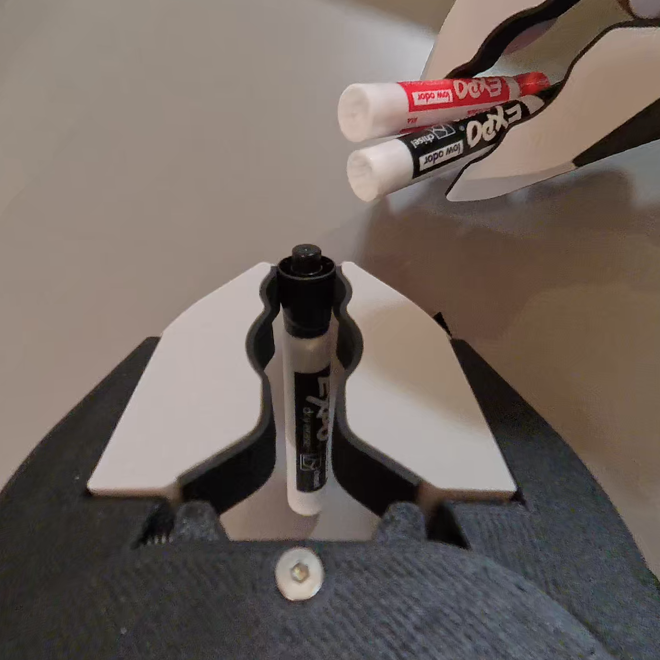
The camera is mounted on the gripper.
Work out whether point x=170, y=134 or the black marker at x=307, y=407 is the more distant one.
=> point x=170, y=134
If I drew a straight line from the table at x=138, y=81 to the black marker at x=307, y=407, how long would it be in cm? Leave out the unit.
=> 21.0
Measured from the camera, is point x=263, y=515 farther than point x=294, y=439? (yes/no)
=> Yes
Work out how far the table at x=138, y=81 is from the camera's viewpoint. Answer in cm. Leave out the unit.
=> 21.4
